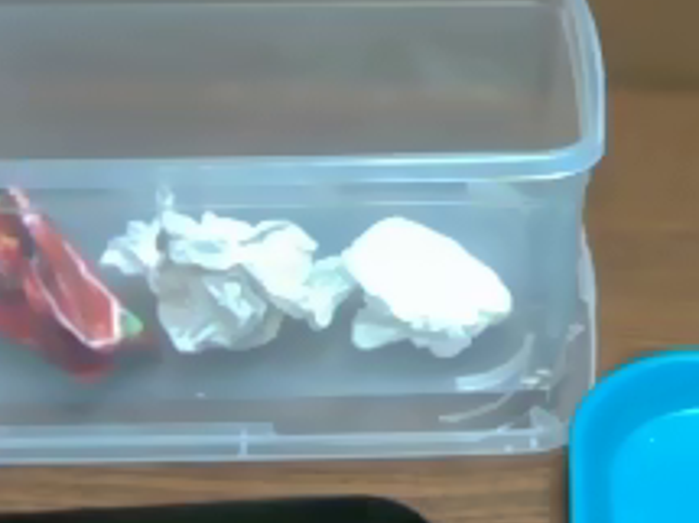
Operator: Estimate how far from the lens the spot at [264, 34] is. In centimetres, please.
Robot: ~47.4 cm
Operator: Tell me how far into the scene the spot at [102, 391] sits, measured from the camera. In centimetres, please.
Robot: ~38.5 cm
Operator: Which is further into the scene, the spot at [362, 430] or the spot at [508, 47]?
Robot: the spot at [508, 47]
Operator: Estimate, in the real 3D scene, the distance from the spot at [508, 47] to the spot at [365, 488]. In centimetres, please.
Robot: ~20.5 cm
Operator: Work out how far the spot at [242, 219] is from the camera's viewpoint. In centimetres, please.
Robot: ~33.5 cm
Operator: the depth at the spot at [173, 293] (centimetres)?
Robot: ~36.1 cm
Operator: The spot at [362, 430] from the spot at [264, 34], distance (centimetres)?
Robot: ~19.7 cm
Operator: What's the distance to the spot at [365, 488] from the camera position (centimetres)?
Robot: ~34.6 cm
